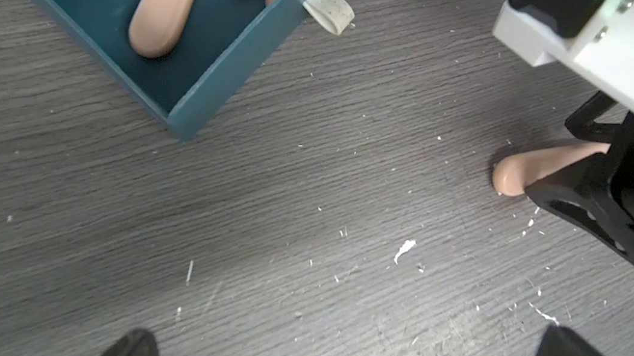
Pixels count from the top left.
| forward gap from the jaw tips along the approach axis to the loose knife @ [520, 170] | 14 centimeters. |
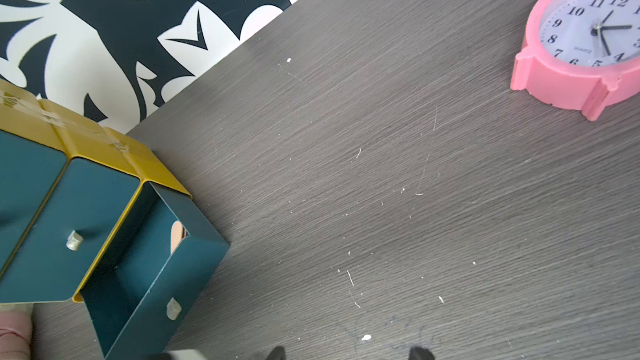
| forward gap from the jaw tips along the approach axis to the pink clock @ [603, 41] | 18 centimeters. |
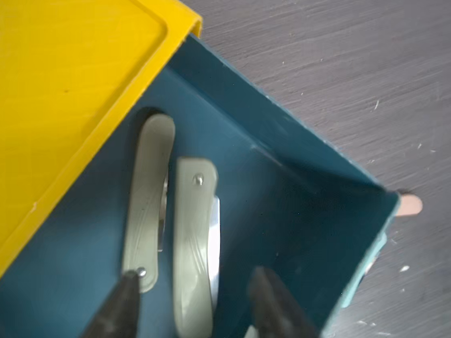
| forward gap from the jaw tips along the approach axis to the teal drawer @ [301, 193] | 8 centimeters. |
